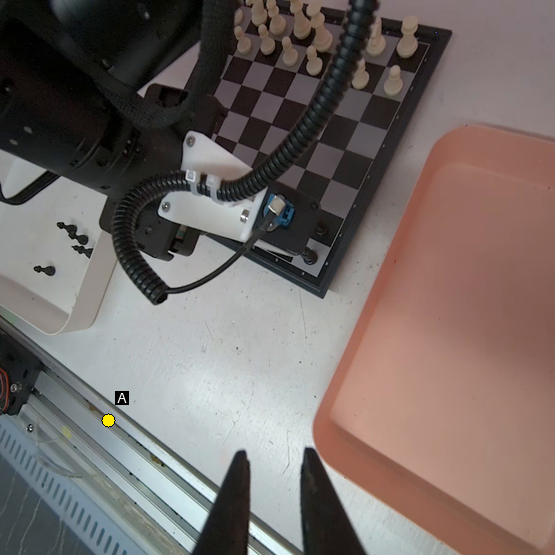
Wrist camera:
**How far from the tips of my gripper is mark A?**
345 mm

